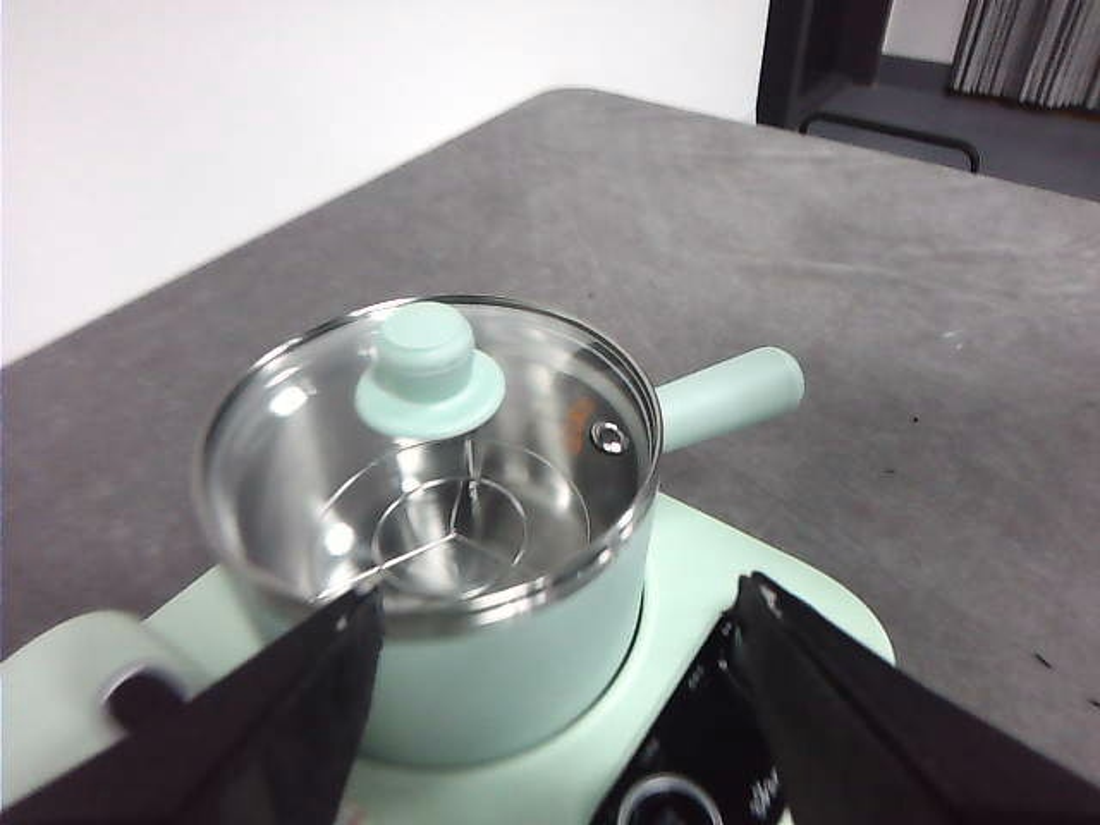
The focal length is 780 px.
Grasp planning: width of the lid near (330, 497)?
Answer: Probably around 10.3 centimetres.
The lid near (330, 497), length end to end?
Answer: It's about 15.4 centimetres long.
Estimate how far from the lens the lid near (330, 497) is.
Answer: The lid near (330, 497) sits about 30.7 centimetres away.
